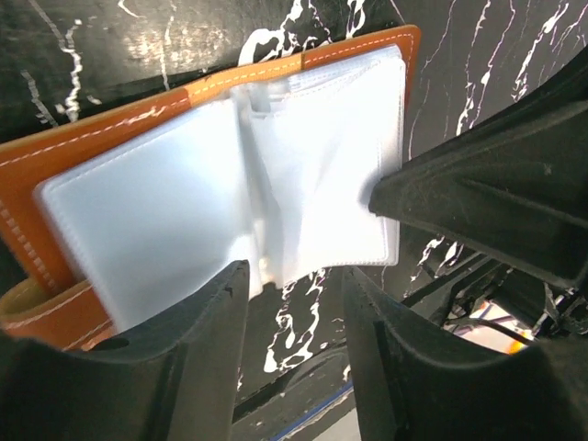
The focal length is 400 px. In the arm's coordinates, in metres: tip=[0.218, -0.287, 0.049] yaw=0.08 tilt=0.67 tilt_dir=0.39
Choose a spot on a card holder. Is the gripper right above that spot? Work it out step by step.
Card holder: pixel (240, 184)
Spot straight below the gripper: (256, 235)
Offset right in the image: about -0.004 m
Offset up in the image: about 0.026 m
Image right, in the arm's axes = (cos(yaw), sin(yaw)) = (cos(0.08), sin(0.08)) = (0.997, 0.080)
Image up, in the arm's axes = (-sin(yaw), cos(yaw)) = (-0.080, 0.997)
Move = offset right * image right + offset up * image up = -0.004 * (0.997, 0.080) + 0.026 * (-0.080, 0.997) = (-0.006, 0.026) m
Goal = tip + move = (0.218, -0.287) + (-0.006, 0.026) = (0.212, -0.261) m
Length of the move = sqrt((-0.006)^2 + 0.026^2) = 0.027 m
Lined up (within 0.02 m)? 0.027 >= 0.02, so no
